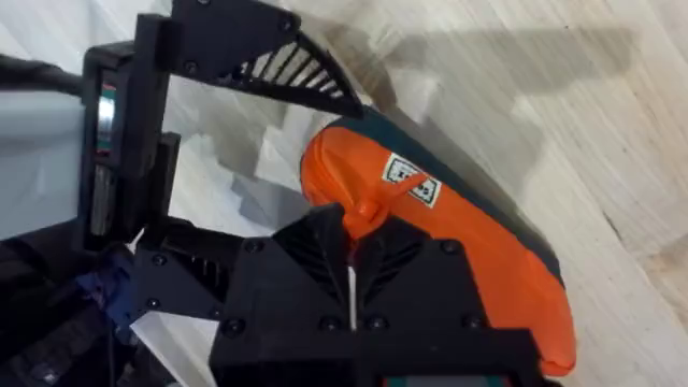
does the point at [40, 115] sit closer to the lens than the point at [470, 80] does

Yes

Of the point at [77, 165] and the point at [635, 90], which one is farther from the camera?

The point at [635, 90]

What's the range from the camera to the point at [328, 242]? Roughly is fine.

7 inches

